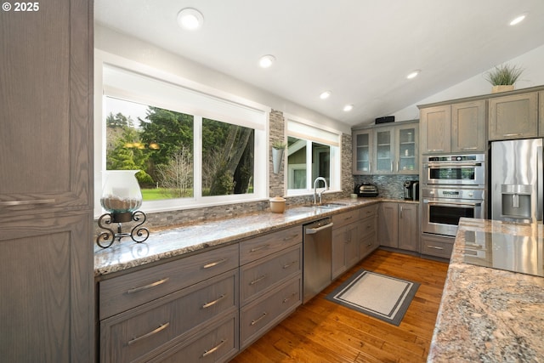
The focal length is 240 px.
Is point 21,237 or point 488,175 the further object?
point 488,175

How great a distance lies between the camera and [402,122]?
171 inches

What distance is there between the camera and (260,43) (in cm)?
214

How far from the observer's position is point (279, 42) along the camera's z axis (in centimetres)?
218

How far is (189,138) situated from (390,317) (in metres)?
2.56

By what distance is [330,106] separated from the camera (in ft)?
12.3

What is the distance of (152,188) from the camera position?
200 cm

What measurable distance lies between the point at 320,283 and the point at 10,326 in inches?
95.8

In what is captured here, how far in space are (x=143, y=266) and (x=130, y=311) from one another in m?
0.22

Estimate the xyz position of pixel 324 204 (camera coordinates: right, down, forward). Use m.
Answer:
(0.82, 0.36, 3.75)

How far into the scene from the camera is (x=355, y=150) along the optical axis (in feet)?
16.0

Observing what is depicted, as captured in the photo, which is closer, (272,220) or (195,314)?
(195,314)

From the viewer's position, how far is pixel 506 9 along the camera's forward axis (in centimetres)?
249

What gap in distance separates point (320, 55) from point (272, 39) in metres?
0.63

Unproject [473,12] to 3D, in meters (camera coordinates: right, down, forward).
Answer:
(2.02, -1.69, 2.38)

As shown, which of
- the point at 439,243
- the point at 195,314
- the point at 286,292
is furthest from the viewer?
the point at 439,243

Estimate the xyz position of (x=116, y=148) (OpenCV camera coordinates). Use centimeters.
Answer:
(-116, -25, 178)

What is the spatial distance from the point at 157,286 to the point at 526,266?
1743 mm

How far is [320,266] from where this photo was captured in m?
2.66

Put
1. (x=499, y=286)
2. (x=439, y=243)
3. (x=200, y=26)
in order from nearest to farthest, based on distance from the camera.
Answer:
(x=499, y=286) → (x=200, y=26) → (x=439, y=243)

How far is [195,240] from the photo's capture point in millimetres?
1535

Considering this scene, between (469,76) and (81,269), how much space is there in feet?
17.8

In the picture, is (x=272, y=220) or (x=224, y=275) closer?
(x=224, y=275)
